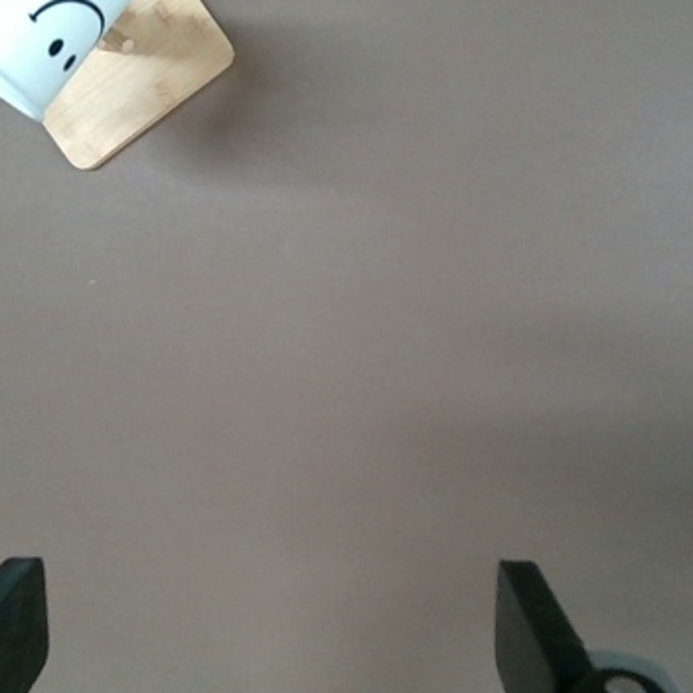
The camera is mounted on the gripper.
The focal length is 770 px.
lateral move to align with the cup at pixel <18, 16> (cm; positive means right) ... -12.0
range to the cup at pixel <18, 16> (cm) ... 32.8
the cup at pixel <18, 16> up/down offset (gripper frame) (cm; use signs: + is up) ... +17.5
